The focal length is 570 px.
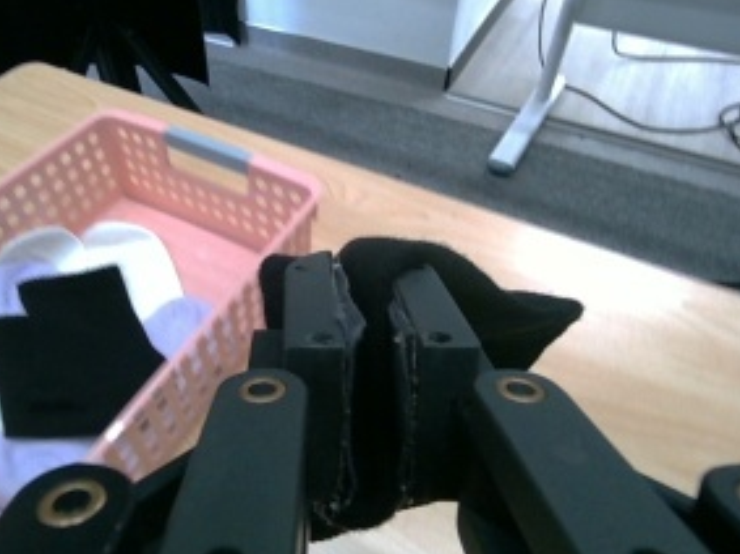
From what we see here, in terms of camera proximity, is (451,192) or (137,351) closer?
(137,351)

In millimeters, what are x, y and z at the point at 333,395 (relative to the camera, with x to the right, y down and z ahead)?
(-5, 16, 78)

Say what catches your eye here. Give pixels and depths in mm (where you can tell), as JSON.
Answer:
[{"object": "basket", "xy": [184, 176], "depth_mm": 438}, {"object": "sock", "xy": [482, 299]}]

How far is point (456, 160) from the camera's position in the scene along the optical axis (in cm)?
157.6

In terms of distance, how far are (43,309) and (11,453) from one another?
0.097m

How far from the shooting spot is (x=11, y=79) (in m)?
0.612

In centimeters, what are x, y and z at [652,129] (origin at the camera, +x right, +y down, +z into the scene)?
(80.0, -42.5, 171.3)

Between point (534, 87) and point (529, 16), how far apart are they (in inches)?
18.34

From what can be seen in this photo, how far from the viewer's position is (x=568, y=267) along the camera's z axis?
459 millimetres

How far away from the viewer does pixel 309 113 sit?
170.1 centimetres

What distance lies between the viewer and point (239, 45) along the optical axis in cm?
195.6

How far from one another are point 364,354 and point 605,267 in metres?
0.411

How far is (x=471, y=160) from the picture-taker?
1.578m

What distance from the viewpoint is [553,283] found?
0.447m

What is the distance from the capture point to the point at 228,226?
1.472ft

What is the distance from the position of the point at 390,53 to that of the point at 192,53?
0.638 metres

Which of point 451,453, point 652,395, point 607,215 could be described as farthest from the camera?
point 607,215

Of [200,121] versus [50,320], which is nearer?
[50,320]
